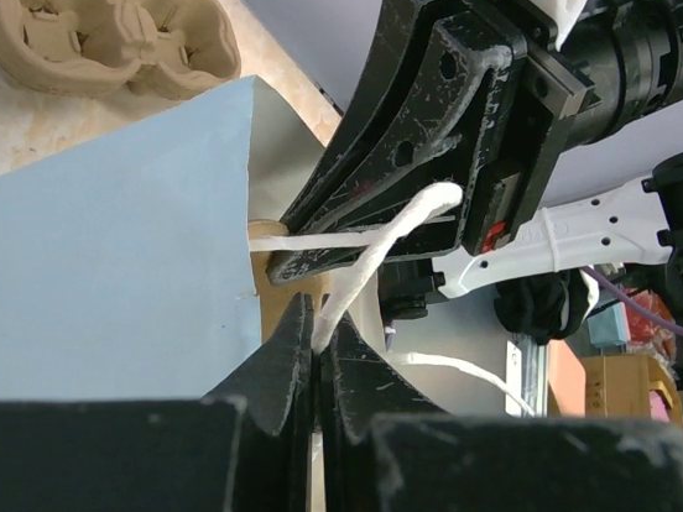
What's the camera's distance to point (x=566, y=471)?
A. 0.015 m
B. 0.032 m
B
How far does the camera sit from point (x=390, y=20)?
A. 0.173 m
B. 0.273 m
A
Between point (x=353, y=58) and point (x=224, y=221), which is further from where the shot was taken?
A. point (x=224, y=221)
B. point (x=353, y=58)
B
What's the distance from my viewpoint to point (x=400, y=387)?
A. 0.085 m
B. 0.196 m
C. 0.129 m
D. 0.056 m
A
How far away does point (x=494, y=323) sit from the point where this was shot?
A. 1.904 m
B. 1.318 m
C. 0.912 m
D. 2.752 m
C
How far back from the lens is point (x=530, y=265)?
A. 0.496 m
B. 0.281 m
A
